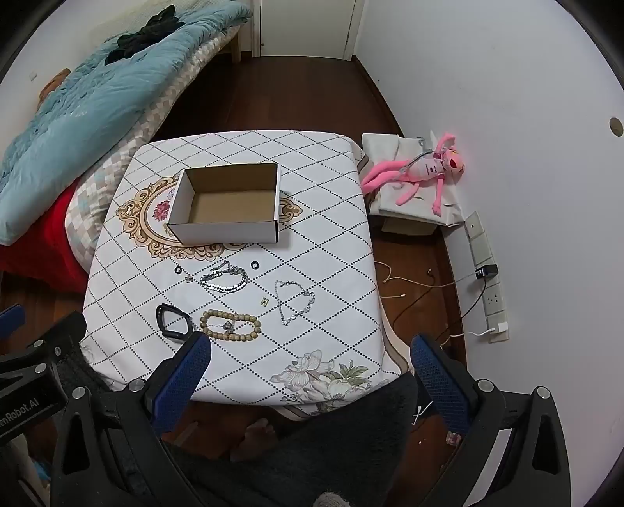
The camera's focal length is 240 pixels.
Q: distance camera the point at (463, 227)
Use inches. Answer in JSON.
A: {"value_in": 29.8}
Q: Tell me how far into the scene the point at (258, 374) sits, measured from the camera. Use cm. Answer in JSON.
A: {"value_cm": 32.7}
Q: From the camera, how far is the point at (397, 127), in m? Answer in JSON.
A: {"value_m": 1.174}
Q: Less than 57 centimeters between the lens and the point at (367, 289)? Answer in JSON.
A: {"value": true}
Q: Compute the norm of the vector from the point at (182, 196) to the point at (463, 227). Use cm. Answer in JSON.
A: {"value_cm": 88.1}
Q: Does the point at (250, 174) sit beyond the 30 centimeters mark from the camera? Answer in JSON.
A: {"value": true}
